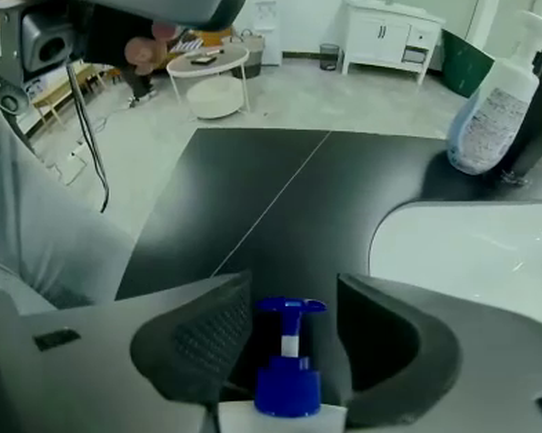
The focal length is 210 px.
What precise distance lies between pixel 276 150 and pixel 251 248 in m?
0.110

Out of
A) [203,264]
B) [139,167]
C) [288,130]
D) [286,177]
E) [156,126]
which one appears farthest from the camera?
[156,126]

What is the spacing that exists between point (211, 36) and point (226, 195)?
2.590 m

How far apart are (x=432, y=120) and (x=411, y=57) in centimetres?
94.0

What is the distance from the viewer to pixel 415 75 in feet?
6.426

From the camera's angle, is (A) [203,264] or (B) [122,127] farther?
(B) [122,127]

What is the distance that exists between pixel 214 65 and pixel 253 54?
2.922 ft

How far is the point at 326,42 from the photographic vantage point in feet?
6.471

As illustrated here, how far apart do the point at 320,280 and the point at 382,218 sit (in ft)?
0.252

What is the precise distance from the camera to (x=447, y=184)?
176 millimetres

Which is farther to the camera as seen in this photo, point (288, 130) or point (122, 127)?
point (122, 127)

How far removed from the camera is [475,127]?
134 mm

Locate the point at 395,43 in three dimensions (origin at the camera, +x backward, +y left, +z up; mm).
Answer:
(-1541, -1368, 1853)

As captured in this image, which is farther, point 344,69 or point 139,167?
point 344,69

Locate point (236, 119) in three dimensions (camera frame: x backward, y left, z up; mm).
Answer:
(-1620, 305, 810)

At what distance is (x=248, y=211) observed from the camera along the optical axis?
7.20 inches

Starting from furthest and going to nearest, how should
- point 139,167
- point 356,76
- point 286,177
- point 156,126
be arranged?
point 356,76 → point 156,126 → point 139,167 → point 286,177

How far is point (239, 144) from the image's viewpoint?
226 millimetres

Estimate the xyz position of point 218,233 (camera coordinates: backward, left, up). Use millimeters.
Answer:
(-175, 44, -15)

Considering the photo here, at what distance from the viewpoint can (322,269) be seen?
0.153m

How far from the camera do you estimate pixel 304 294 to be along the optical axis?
146 millimetres

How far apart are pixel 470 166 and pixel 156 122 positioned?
6.988ft

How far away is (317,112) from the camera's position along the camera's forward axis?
160.3 cm
